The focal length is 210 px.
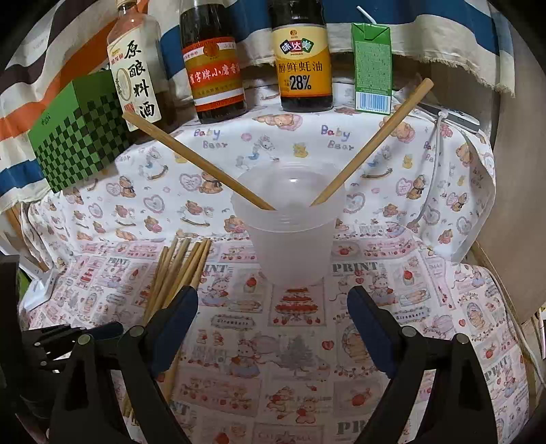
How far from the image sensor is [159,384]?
13.5 cm

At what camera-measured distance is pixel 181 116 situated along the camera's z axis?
0.797 feet

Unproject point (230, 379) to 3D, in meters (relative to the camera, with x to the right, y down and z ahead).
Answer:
(-0.037, 0.127, 0.143)

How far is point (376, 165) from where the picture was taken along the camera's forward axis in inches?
8.18

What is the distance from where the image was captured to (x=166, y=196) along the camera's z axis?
9.76 inches

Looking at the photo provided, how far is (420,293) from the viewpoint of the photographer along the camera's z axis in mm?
172

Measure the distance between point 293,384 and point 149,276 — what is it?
219 mm

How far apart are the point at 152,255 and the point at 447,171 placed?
42.1cm

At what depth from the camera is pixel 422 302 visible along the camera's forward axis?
164mm

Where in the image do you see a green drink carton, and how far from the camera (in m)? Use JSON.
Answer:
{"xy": [371, 68], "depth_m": 0.149}

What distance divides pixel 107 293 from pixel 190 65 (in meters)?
0.315

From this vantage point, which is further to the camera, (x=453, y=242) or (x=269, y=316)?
(x=453, y=242)

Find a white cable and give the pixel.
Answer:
(436, 150)

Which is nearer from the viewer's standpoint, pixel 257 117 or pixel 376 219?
pixel 257 117

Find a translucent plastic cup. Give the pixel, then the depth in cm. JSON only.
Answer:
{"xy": [290, 239], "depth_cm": 15.2}

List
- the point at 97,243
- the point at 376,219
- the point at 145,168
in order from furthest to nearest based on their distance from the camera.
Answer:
1. the point at 97,243
2. the point at 376,219
3. the point at 145,168

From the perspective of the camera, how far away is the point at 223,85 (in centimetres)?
18.3

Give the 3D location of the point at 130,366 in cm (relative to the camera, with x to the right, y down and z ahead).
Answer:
(-4.9, 4.7, 4.8)

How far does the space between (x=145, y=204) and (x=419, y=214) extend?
1.290 feet

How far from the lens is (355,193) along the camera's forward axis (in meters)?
0.238
